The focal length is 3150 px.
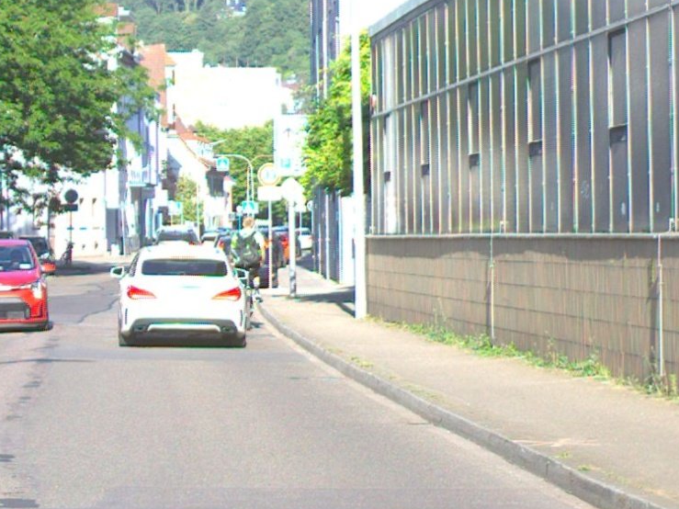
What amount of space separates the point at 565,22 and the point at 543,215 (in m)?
2.83

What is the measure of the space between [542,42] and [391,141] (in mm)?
19956

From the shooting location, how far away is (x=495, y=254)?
1536 inches

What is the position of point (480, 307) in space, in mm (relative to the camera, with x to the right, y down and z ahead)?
(1811, 675, 40698)

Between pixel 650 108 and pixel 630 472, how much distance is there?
9.67m

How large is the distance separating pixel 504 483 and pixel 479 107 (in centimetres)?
2138

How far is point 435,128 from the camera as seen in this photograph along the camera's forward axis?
153 ft

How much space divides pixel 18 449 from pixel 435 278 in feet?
74.9

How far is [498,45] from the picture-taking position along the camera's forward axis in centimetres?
3958

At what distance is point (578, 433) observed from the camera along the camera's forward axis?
77.2ft

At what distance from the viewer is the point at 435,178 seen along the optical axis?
153ft

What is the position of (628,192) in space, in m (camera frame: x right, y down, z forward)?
(2.78, -0.59, 30.37)

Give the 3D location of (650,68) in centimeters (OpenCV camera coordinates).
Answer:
(284, -169, 2875)

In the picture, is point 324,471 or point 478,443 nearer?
point 324,471

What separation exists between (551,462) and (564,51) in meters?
12.9

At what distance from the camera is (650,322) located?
93.7ft

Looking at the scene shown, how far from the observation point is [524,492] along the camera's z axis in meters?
20.0

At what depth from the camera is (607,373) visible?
1195 inches

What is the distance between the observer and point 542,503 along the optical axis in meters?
19.0
